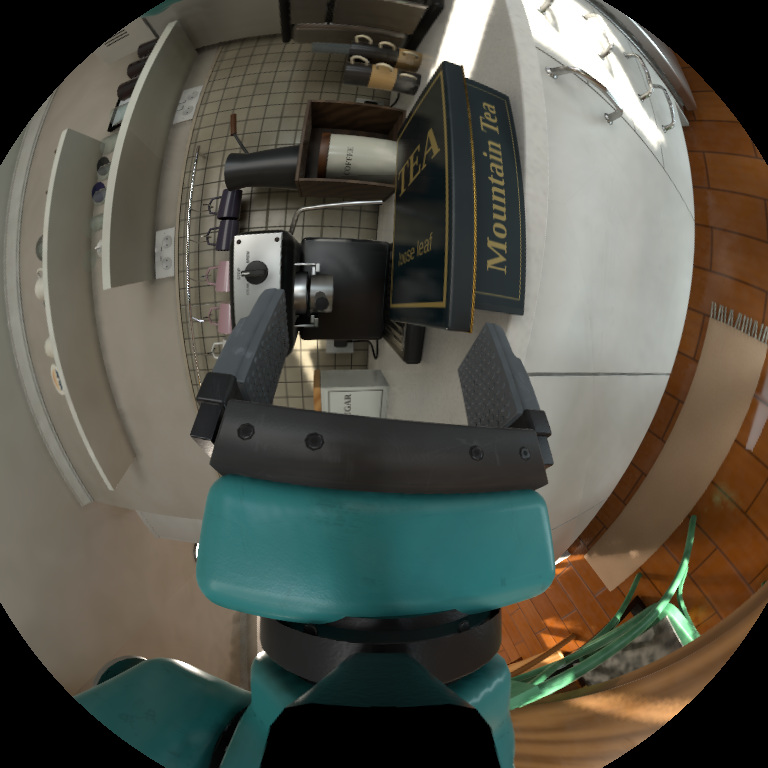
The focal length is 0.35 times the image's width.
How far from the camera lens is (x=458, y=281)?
0.144m

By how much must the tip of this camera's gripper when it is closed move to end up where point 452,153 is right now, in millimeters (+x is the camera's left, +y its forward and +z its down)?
(-44, -9, -121)

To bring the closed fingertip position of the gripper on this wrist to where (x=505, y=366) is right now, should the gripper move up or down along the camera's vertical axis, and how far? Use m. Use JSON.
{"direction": "down", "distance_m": 0.018}

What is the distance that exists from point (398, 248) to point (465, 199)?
110 mm

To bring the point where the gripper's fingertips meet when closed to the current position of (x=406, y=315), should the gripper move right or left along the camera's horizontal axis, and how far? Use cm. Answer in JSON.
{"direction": "right", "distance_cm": 2.0}

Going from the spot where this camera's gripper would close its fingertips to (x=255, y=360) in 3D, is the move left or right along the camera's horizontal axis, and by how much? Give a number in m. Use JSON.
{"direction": "left", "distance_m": 0.043}

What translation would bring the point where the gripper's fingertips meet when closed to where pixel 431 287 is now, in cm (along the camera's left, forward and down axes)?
(-3.2, 3.9, -3.9)

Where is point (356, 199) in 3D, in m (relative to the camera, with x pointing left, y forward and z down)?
(0.076, 0.614, -0.512)

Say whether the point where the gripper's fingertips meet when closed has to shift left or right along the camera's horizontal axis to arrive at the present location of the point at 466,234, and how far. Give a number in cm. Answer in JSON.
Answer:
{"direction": "right", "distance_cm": 5.0}

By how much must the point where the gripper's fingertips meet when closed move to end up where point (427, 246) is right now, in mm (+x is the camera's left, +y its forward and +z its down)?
(-31, 40, -72)

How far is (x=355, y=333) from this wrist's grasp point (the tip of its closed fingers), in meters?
0.367

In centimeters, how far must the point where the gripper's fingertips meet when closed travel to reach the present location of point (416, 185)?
15.0

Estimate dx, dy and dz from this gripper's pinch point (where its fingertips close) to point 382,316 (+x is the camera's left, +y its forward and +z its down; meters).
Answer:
(0.002, 0.355, -0.100)

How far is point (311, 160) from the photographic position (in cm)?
48.4

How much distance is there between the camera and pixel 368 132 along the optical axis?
0.474m

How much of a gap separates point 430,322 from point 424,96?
21.5cm

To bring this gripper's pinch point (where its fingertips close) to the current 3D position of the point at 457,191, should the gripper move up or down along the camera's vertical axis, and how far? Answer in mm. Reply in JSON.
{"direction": "up", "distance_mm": 92}

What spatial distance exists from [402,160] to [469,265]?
0.171 m

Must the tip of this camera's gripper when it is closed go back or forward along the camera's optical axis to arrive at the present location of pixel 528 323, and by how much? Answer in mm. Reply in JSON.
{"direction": "forward", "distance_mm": 79}

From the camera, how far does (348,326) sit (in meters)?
0.477
